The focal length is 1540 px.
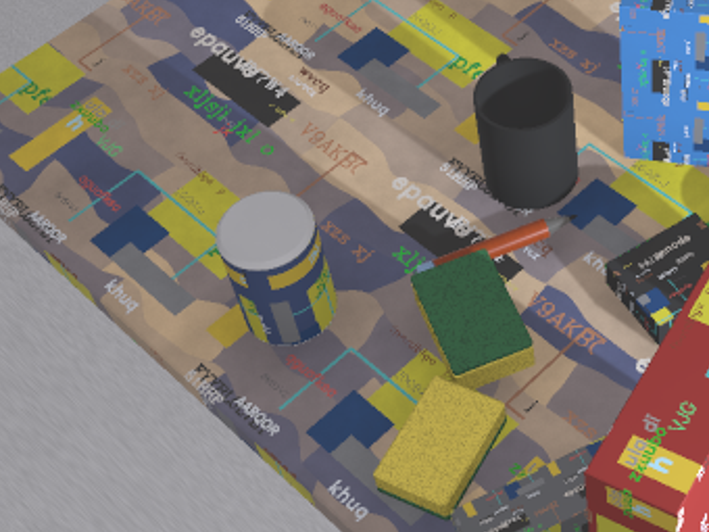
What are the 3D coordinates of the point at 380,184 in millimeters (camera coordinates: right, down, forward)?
(22, -69, 1316)

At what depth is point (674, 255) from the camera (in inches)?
46.73

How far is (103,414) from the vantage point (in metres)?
2.01

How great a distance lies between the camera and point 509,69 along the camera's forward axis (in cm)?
124.8

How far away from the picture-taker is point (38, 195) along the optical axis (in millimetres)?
1369

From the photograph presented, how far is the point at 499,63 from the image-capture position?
1.24m

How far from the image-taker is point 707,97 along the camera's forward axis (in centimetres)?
120.1

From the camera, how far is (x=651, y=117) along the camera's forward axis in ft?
4.07

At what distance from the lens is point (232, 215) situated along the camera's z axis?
3.861 ft

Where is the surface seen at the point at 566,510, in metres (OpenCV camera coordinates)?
(0.146, 0.169, 1.066)

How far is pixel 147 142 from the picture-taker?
1.39 metres
